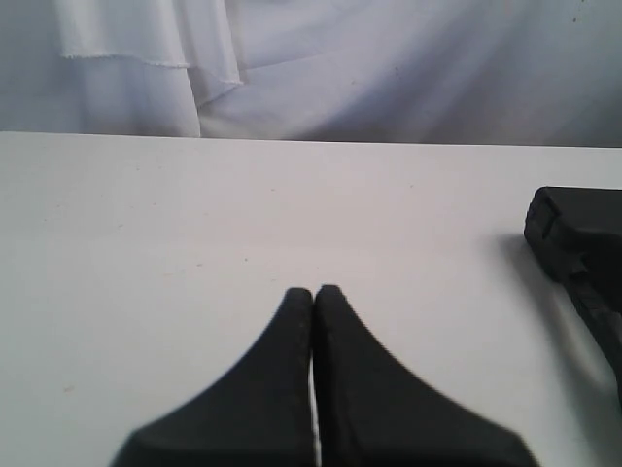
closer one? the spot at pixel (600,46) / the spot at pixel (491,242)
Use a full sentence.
Between the spot at pixel (600,46) and the spot at pixel (491,242), the lens is nearest to the spot at pixel (491,242).
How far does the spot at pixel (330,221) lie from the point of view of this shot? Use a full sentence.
The estimated depth of the spot at pixel (330,221) from the camera is 50.4cm.
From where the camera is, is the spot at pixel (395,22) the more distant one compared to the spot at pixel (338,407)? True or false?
True.
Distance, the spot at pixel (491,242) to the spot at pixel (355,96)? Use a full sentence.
As the crow flies, the spot at pixel (491,242) to the spot at pixel (355,96) is 46.4cm.
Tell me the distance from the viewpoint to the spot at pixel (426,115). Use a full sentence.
Measured from the camera, the spot at pixel (426,115) is 86.6cm away.
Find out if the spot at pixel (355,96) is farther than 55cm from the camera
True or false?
True.
